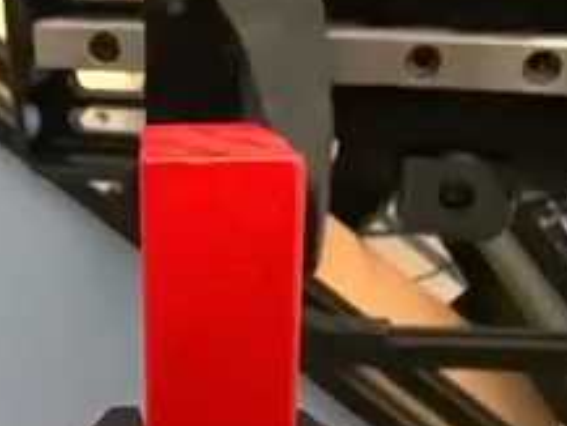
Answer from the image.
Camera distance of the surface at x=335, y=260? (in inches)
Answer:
That's 27.2 in.
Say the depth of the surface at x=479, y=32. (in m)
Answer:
The camera is 0.169 m from the surface at x=479, y=32.
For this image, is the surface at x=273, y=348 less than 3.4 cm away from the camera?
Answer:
no
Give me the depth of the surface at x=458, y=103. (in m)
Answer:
0.176 m, roughly.
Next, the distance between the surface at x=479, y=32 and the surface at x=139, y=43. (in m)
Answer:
Just about 0.063 m.
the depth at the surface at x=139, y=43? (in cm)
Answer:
It's 16.7 cm away.
